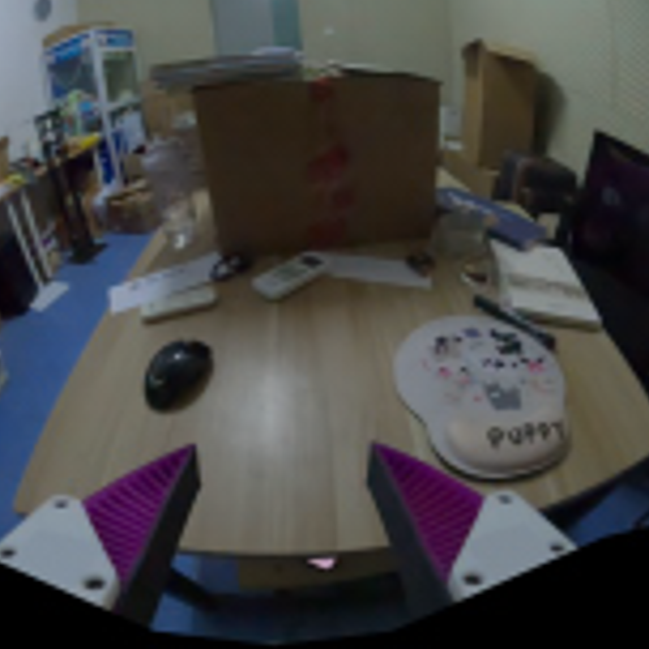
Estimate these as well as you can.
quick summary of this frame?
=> A two-jaw gripper with purple ribbed pads faces a cluttered desk in a room with a blue floor.
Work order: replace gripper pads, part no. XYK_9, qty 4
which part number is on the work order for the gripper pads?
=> The part number is XYK_9.
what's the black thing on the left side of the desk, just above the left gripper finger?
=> a computer mouse
Checking: how far is the spot at [407, 27] from my camera right now? In cm, please. No need to be exact. Number only.
=> 284
What's the camera depth reading for the round patterned mouse mat at [480, 390]? In cm, please. No need to be exact. Number only.
=> 40
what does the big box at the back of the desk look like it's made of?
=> It looks like brown cardboard.
